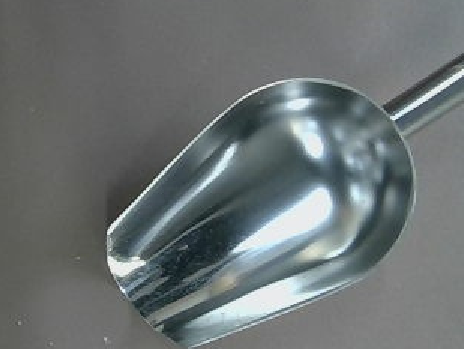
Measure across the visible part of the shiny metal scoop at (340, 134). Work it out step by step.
Real span: about 7.9 cm
Edges: (285, 79), (412, 207)
Span in pixels = sqrt((412 - 285)^2 + (207 - 79)^2) = 180 px
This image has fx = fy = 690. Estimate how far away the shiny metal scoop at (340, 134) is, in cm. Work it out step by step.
Depth = focal length * real span / span in pixels = 690 * 7.9 / 180 = 30.3 cm
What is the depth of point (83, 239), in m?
0.346
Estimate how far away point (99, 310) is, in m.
0.346
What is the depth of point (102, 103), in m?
0.346
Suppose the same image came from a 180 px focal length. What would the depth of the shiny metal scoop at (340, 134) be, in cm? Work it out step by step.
Depth = focal length * real span / span in pixels = 180 * 7.9 / 180 = 7.9 cm
